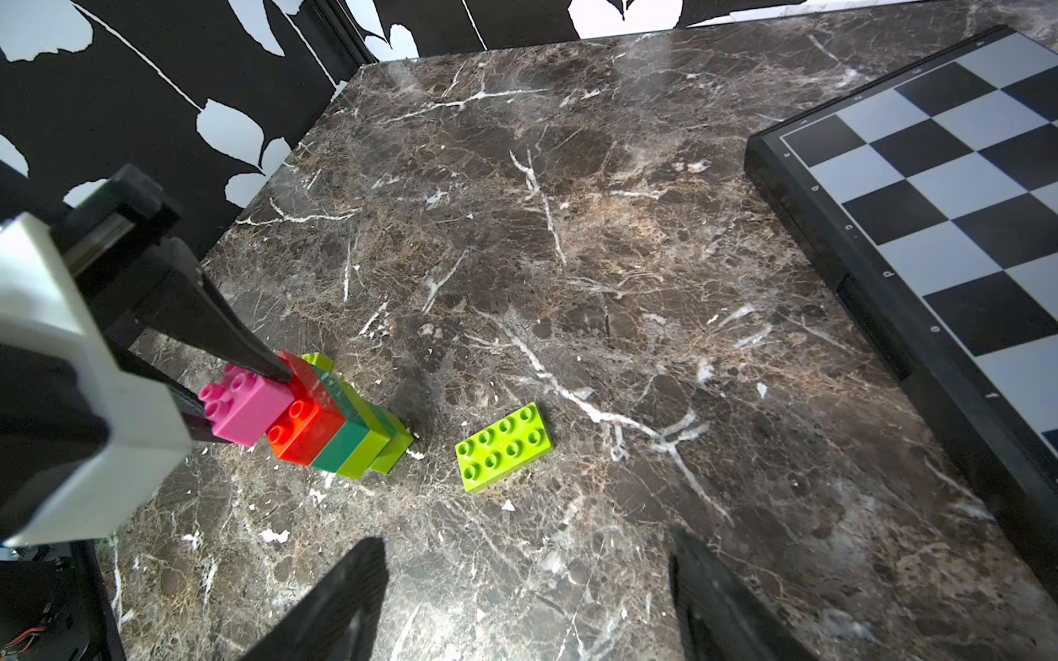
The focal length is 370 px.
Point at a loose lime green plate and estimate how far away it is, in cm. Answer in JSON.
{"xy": [503, 447], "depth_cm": 24.5}
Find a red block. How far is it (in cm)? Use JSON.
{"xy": [320, 423], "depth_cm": 20.2}
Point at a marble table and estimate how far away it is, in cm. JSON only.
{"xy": [572, 229], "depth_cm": 31.8}
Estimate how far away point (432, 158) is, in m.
0.45
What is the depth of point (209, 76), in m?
0.56
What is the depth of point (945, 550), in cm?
15.9
